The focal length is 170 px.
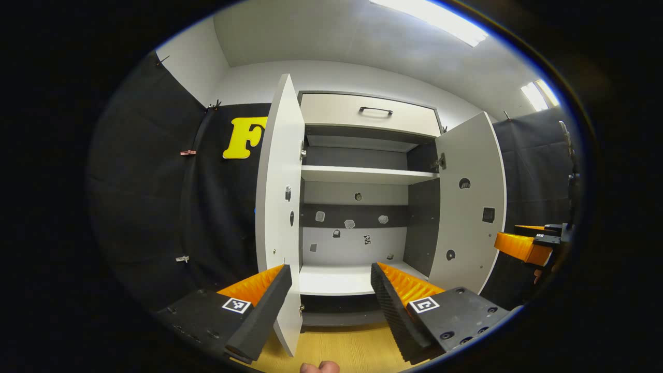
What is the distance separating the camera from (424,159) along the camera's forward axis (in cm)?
57.5

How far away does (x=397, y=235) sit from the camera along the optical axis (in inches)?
29.32

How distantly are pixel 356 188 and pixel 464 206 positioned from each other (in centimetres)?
49.6

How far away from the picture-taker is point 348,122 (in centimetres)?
48.1

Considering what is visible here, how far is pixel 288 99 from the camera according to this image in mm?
274

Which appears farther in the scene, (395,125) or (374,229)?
(374,229)

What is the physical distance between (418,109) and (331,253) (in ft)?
2.609

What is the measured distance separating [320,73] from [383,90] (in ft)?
2.123

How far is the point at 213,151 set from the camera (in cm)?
76.6

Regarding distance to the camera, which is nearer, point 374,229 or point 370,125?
point 370,125

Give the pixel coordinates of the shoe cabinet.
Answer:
[362, 176]

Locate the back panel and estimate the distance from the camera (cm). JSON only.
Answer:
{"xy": [352, 223], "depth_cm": 75.0}

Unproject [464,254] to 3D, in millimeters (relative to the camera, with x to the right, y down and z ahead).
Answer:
(348, 192, 294)

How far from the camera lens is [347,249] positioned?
738 mm

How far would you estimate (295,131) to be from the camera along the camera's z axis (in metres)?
0.370

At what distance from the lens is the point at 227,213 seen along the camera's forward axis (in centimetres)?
74.5

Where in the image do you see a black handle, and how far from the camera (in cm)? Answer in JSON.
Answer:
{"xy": [376, 109], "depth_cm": 47.7}

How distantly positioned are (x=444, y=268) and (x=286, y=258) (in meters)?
0.459

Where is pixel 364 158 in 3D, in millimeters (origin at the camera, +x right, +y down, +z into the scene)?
(160, -166, 761)

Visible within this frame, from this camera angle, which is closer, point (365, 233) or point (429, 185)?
point (429, 185)
